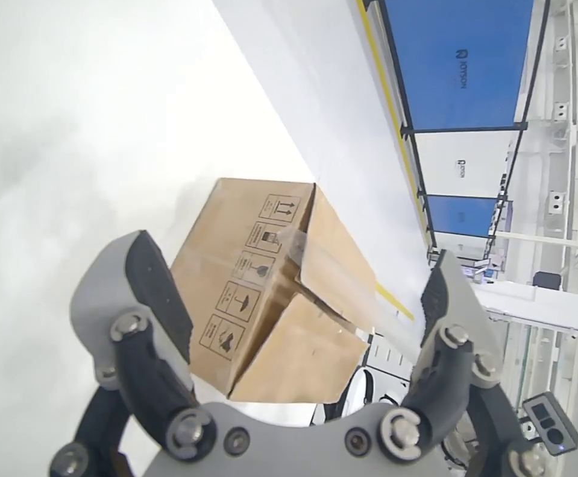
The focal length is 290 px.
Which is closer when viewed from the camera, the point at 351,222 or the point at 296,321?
the point at 296,321

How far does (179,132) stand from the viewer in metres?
0.36

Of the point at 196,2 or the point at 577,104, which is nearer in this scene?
the point at 196,2

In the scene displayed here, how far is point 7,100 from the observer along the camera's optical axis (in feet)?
0.75

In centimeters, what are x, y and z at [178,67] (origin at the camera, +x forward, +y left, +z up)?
(34.4, 13.3, 20.5)

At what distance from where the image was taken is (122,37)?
0.29 m

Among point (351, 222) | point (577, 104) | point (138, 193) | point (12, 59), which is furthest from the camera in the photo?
point (577, 104)

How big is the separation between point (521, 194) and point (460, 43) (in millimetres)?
4582

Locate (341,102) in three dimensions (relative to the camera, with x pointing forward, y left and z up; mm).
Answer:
(1917, -353, 918)

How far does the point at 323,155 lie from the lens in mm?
1829

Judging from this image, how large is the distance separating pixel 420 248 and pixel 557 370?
148.09 inches

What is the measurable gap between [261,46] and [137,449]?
1435 millimetres

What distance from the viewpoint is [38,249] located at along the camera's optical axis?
261 mm

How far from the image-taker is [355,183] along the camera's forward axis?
229.9 cm

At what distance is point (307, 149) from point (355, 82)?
804 mm

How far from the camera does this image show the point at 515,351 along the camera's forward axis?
5747 mm

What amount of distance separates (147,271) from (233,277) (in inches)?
8.71

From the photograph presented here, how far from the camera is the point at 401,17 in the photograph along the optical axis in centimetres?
202.3

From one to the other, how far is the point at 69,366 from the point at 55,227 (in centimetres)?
14.6

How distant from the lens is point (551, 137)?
487.6cm

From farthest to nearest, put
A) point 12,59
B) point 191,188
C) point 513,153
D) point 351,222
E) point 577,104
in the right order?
point 577,104 > point 513,153 > point 351,222 > point 191,188 > point 12,59

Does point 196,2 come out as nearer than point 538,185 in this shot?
Yes

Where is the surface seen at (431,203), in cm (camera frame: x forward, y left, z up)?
(425.3, -215.1, 52.6)
